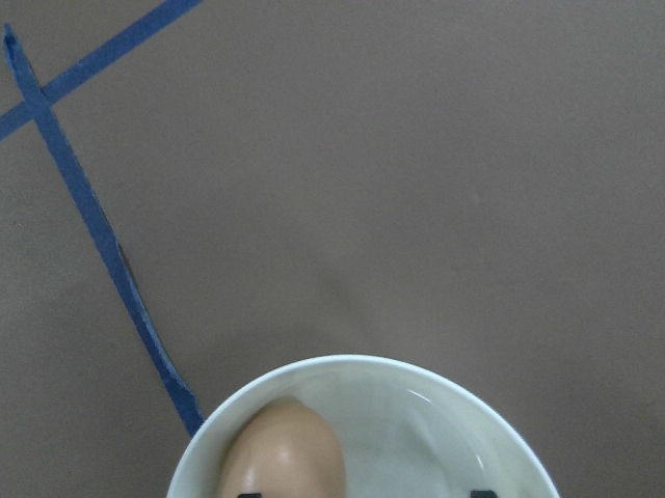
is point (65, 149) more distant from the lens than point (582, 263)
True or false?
True
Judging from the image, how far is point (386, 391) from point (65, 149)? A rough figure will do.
175 mm
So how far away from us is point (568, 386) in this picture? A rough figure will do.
179 mm
